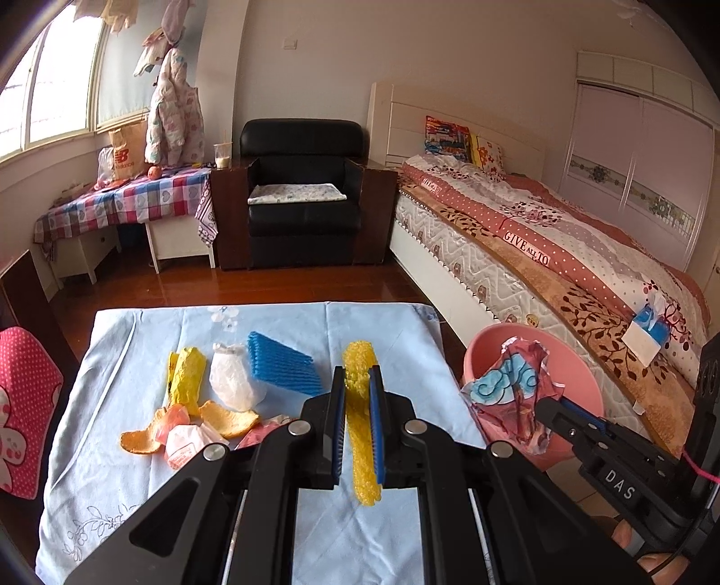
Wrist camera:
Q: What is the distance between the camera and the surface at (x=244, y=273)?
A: 1.380 meters
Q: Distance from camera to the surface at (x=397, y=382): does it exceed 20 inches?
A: no
